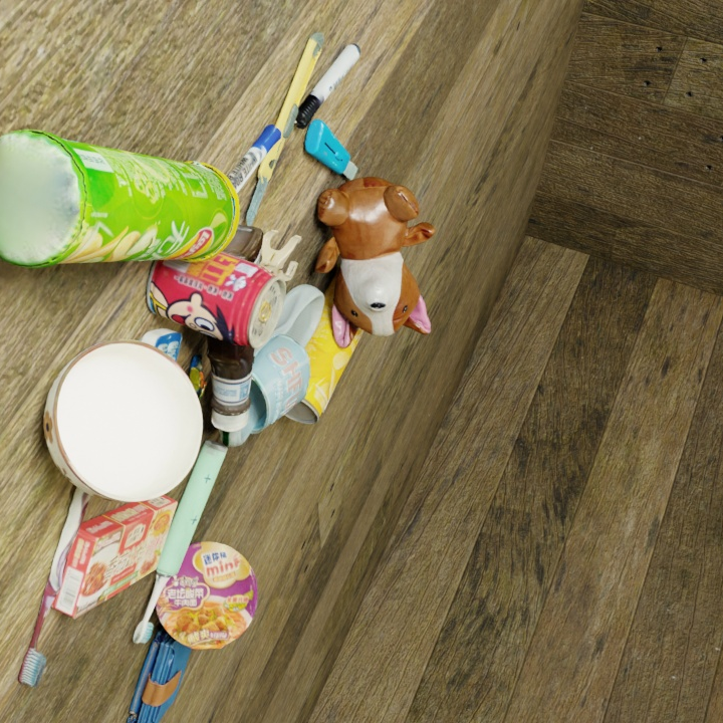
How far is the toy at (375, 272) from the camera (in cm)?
107.2
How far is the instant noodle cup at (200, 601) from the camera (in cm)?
102.1
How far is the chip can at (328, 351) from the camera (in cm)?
115.8
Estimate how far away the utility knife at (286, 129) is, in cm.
84.6
